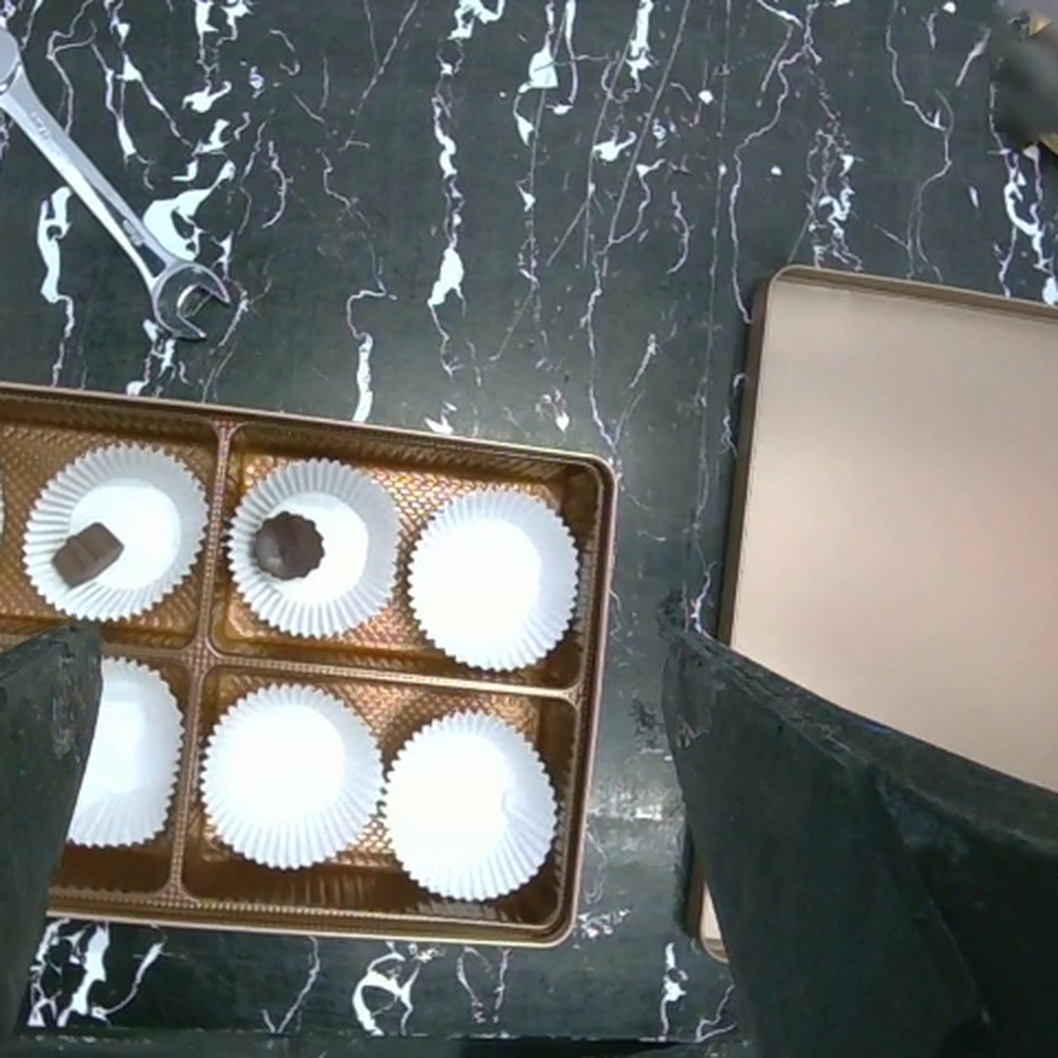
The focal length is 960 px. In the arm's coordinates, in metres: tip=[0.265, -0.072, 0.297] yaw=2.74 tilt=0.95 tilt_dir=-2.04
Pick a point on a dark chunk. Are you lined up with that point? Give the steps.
Dark chunk: at (289, 545)
Where the gripper would land if it went straight down: (321, 619)
Error right in the image: about -0.013 m
Error up in the image: about 0.031 m
Image right, in the arm's axes = (cos(yaw), sin(yaw)) = (cos(2.74), sin(2.74)) = (-0.920, 0.391)
Image up, in the arm's axes = (-sin(yaw), cos(yaw)) = (-0.391, -0.920)
Move = error right * image right + error up * image up = -0.013 * (-0.920, 0.391) + 0.031 * (-0.391, -0.920) = (0.000, -0.034) m
New position = tip + move = (0.265, -0.072) + (0.000, -0.034) = (0.265, -0.106) m
Distance to move = sqrt(0.000^2 + (-0.034)^2) = 0.034 m
Lined up (within 0.02 m)? 0.034 >= 0.02, so no
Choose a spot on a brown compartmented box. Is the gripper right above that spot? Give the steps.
Brown compartmented box: at (173, 882)
Where the gripper would land if it went straight down: (321, 619)
Error right in the image: about -0.057 m
Error up in the image: about -0.101 m
Image right, in the arm's axes = (cos(yaw), sin(yaw)) = (cos(2.74), sin(2.74)) = (-0.920, 0.391)
Image up, in the arm's axes = (-sin(yaw), cos(yaw)) = (-0.391, -0.920)
Move = error right * image right + error up * image up = -0.057 * (-0.920, 0.391) + (-0.101) * (-0.391, -0.920) = (0.092, 0.071) m
New position = tip + move = (0.265, -0.072) + (0.092, 0.071) = (0.357, -0.001) m
Distance to move = sqrt(0.092^2 + 0.071^2) = 0.116 m
Lined up (within 0.02 m)? 0.116 >= 0.02, so no
